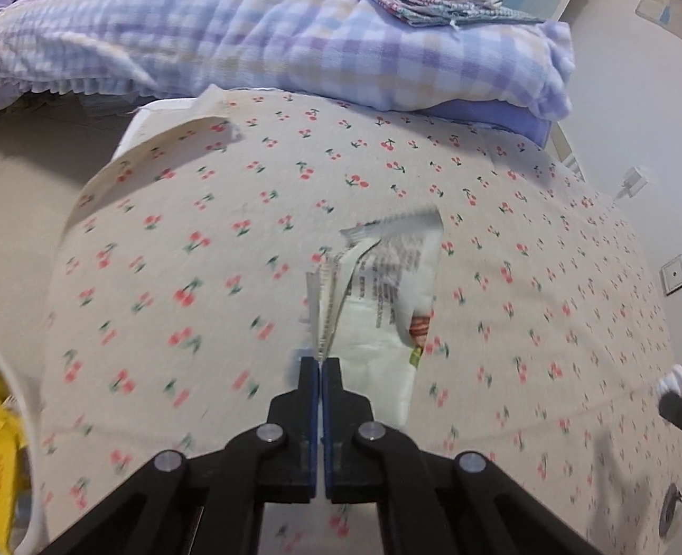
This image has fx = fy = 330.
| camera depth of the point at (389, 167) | 267 mm |
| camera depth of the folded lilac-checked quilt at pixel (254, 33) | 282 mm |
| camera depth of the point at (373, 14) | 254 mm |
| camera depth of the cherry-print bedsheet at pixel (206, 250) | 191 mm |
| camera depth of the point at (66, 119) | 608 mm |
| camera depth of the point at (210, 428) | 144 mm |
